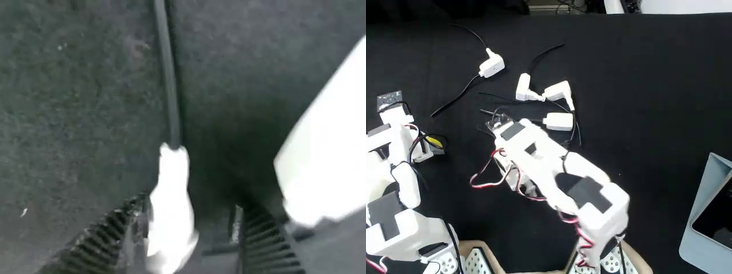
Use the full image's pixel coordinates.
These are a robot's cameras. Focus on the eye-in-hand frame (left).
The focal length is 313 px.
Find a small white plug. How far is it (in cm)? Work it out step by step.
Location: (169, 208)
Edge pixels: (149, 213), (194, 213)
Size in pixels = 194 − 149 = 45 px
Physical size ≈ 1.8 cm
Depth = focal length × physical size / size in pixels = 313 × 1.8 / 45 = 12.5 cm
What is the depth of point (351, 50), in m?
0.08
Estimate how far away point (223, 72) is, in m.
0.09
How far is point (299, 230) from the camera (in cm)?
13.3
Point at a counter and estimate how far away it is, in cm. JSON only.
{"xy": [40, 104], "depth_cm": 9.6}
